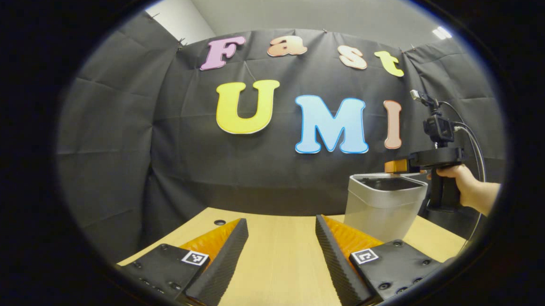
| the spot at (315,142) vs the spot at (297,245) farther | The spot at (315,142) |
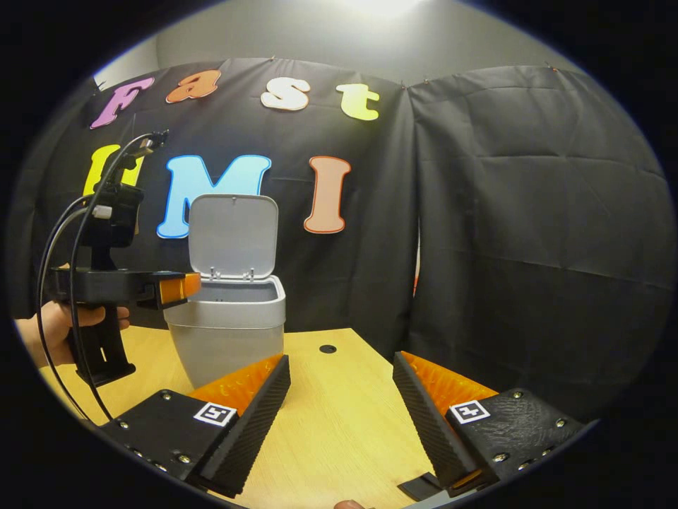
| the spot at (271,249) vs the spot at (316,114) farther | The spot at (316,114) |
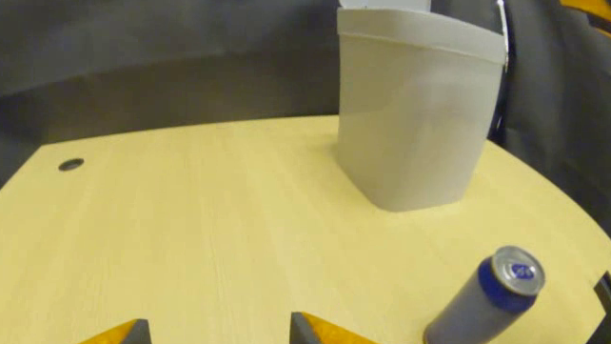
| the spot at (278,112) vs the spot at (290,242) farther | The spot at (278,112) |
